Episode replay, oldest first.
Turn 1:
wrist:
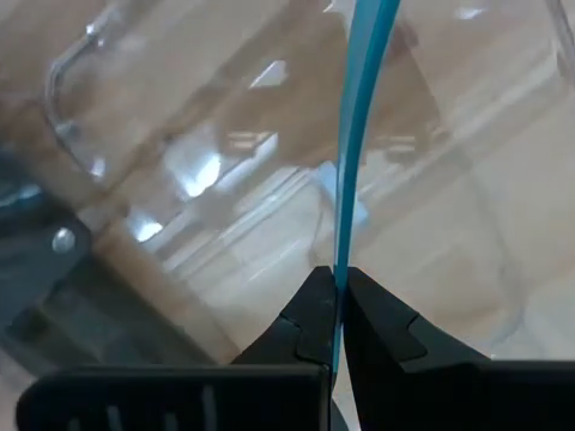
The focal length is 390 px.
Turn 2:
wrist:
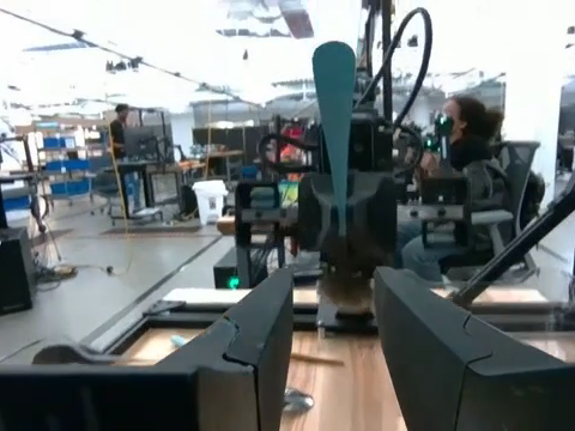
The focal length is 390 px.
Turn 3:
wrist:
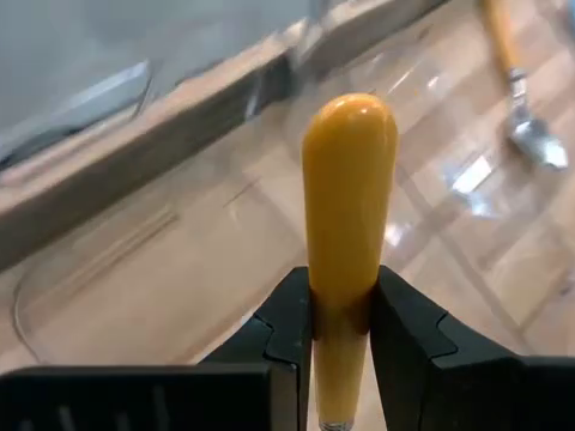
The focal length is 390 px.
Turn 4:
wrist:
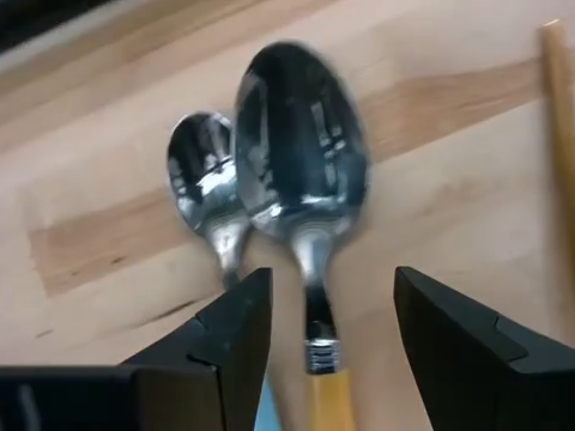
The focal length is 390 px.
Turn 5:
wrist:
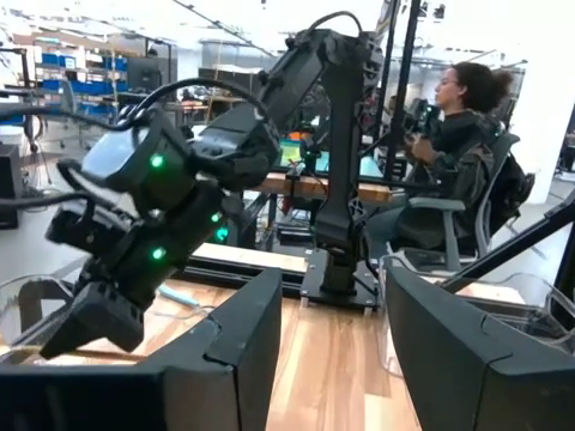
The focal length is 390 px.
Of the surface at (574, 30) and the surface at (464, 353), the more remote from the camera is the surface at (574, 30).
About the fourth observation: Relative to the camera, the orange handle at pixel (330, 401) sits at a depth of 105 mm.
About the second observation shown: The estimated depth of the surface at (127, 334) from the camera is 647 mm.
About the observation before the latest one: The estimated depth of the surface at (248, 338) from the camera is 75 mm.
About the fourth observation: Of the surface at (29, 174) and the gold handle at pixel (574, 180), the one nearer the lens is the gold handle at pixel (574, 180).
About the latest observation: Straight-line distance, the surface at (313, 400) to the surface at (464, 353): 424 mm.
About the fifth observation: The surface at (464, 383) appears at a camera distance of 64 mm.
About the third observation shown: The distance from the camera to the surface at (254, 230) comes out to 231 mm.
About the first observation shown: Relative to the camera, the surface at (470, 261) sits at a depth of 188 mm.
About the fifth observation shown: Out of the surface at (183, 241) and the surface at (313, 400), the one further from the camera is the surface at (313, 400).
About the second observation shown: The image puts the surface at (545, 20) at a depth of 4247 mm.
